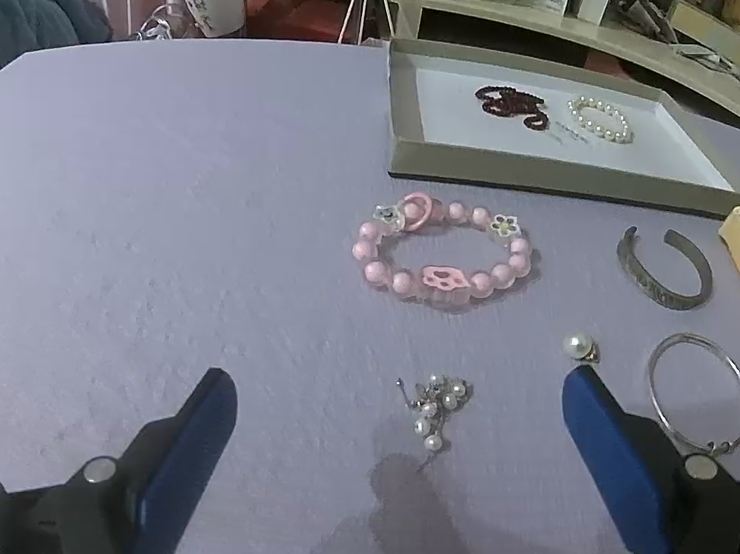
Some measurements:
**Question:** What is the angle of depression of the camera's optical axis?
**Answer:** Roughly 47°

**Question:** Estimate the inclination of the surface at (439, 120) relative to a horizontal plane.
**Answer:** Roughly 1°

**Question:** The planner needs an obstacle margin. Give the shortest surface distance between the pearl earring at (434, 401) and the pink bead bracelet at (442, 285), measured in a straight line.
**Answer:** Roughly 38mm

